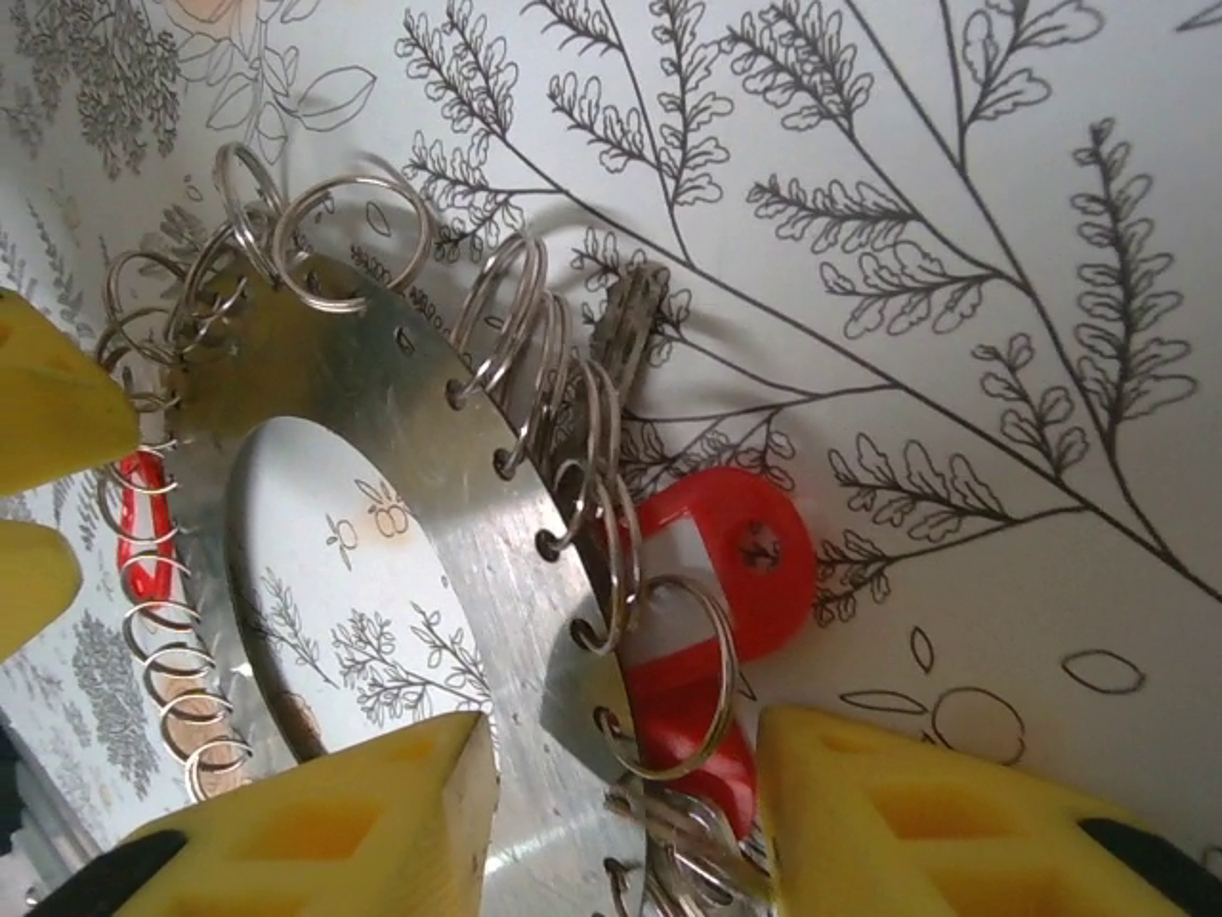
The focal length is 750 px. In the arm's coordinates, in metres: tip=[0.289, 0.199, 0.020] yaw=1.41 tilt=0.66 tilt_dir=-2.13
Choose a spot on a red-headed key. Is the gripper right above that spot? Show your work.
Red-headed key: pixel (736, 554)
Going straight down, the gripper lands at: (628, 739)
Error right in the image ~ 0.012 m
Error up in the image ~ 0.025 m
Image right, in the arm's axes = (cos(yaw), sin(yaw)) = (cos(1.41), sin(1.41)) = (0.160, 0.987)
Image up, in the arm's axes = (-sin(yaw), cos(yaw)) = (-0.987, 0.160)
Move = error right * image right + error up * image up = 0.012 * (0.160, 0.987) + 0.025 * (-0.987, 0.160) = (-0.023, 0.016) m
New position = tip + move = (0.289, 0.199) + (-0.023, 0.016) = (0.266, 0.215) m
Length of the move = sqrt((-0.023)**2 + 0.016**2) = 0.028 m
Lined up (within 0.02 m)? 0.028 >= 0.02, so no
